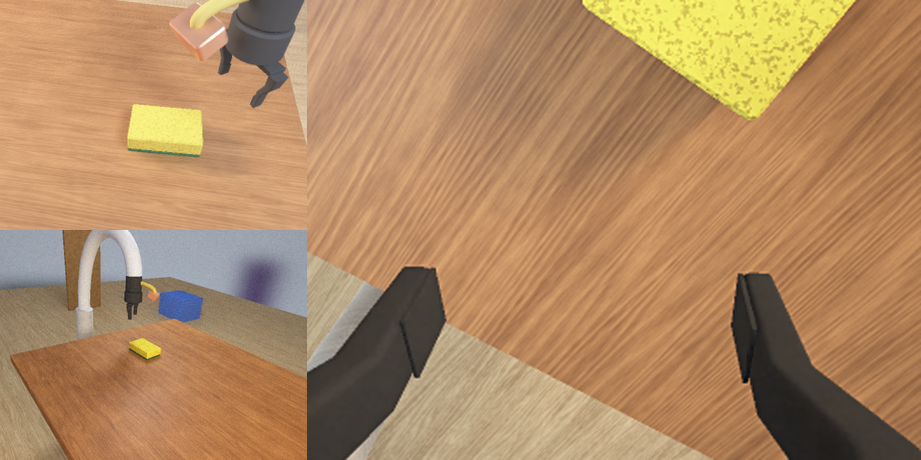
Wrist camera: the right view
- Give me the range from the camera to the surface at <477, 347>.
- 144 centimeters.
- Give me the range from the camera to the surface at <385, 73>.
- 21 centimeters.
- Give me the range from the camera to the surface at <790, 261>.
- 25 centimeters.
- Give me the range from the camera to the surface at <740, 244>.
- 24 centimeters.
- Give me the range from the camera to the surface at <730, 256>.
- 25 centimeters.
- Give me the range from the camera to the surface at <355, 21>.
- 20 centimeters.
